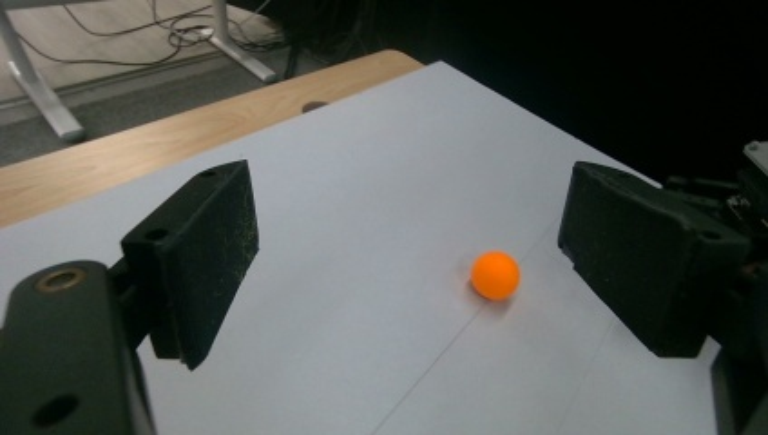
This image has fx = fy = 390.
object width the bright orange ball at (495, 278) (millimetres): 38
